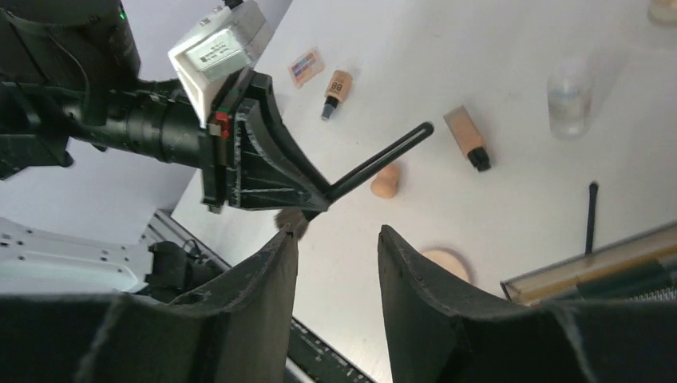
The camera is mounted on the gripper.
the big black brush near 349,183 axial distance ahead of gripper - 10.4 centimeters
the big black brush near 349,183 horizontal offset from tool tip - 0.8 centimeters to the right
